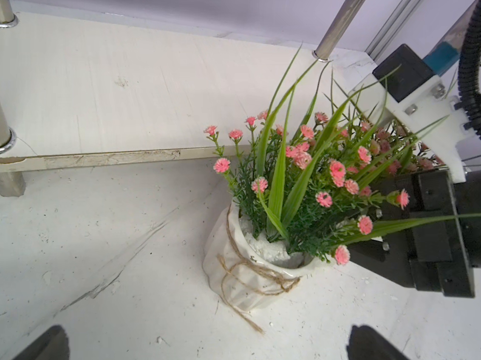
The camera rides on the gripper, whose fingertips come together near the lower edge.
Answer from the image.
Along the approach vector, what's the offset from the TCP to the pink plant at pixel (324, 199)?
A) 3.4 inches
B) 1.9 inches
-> A
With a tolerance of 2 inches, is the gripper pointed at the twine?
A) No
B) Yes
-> A
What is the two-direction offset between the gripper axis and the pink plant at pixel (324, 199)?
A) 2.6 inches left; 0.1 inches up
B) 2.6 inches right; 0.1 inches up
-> B
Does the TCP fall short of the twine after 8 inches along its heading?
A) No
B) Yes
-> A
